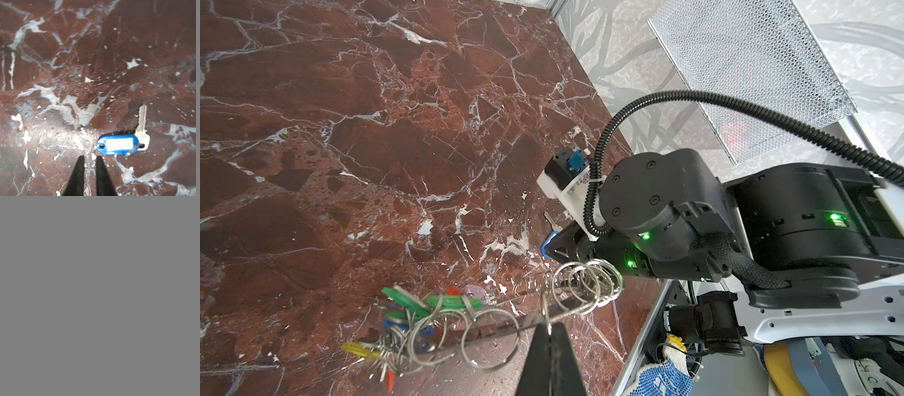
How far off is the oblong blue plastic tag at x=119, y=144 from the hand's fingertips (mm)? Number only. 52
